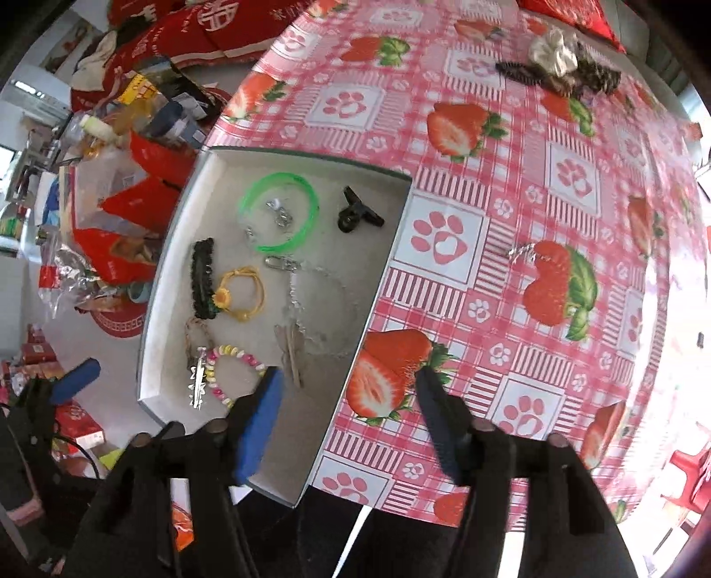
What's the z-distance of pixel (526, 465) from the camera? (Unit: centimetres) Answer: 6.0 centimetres
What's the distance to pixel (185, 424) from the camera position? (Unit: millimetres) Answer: 241 millimetres
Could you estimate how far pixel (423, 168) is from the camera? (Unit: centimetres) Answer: 22.0 centimetres
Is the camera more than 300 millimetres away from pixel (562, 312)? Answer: No
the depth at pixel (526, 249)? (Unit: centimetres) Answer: 19.9 centimetres
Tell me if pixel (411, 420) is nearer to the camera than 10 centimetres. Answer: No
